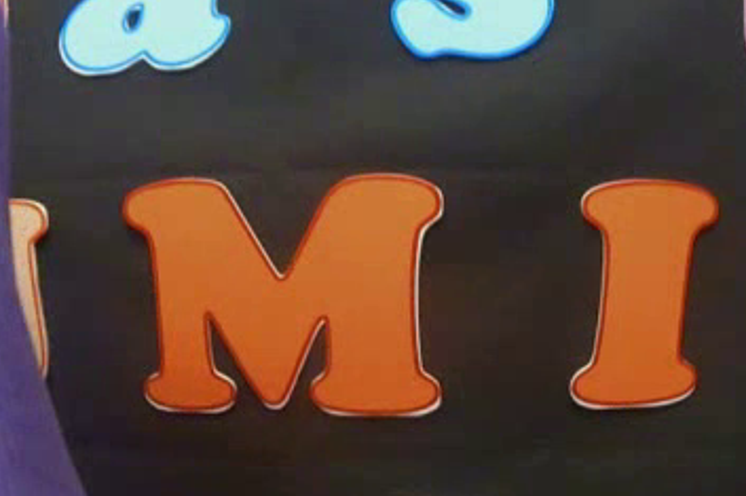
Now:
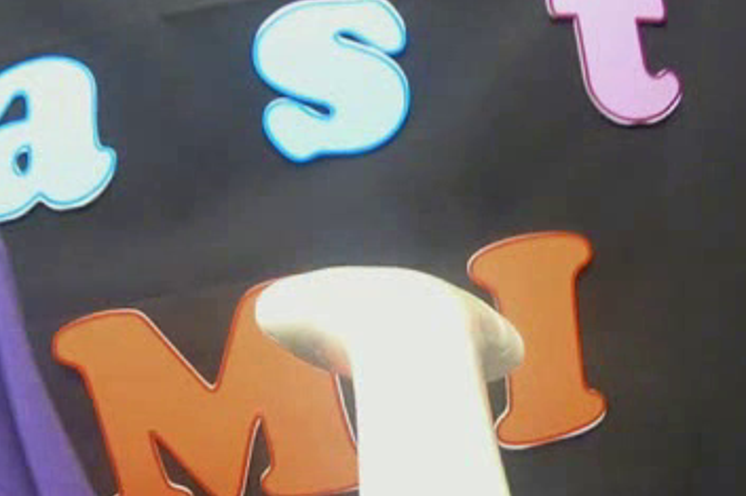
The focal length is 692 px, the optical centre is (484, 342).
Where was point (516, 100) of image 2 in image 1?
[667, 37]
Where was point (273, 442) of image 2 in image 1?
[333, 347]
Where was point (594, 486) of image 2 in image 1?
[663, 466]
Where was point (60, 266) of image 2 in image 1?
[148, 127]
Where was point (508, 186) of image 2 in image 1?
[641, 125]
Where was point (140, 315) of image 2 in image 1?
[222, 188]
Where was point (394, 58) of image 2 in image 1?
out of view
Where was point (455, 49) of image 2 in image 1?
out of view
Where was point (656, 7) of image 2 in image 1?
out of view
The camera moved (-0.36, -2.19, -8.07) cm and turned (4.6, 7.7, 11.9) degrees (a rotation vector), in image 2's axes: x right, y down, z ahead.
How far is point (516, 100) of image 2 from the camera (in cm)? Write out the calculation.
Match in image 1: (667, 37)
Lens distortion: too large to triangulate
Depth ≈ 92.8 cm
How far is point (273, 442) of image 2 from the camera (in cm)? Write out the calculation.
Match in image 1: (333, 347)
Lens distortion: too large to triangulate
Depth ≈ 85.8 cm
